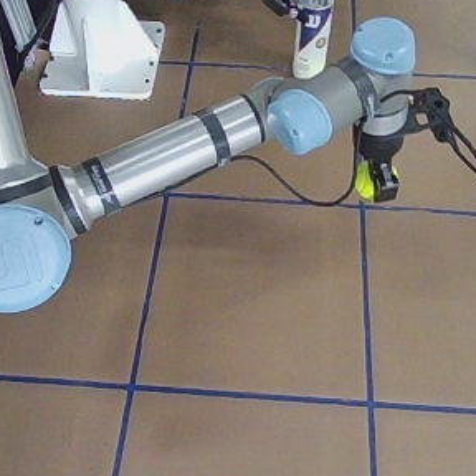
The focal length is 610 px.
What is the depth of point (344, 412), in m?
1.000
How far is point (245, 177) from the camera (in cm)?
128.3
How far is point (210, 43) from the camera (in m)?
1.526
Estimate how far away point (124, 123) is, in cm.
136.6
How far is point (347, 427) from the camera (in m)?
0.984
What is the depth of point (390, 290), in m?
1.132
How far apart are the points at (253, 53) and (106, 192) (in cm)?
84.6
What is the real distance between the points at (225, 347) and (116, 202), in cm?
39.2
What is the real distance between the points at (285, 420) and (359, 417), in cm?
12.2
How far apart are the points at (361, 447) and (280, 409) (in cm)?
14.0
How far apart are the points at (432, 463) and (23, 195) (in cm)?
74.1
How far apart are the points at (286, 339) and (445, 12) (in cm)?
102.6
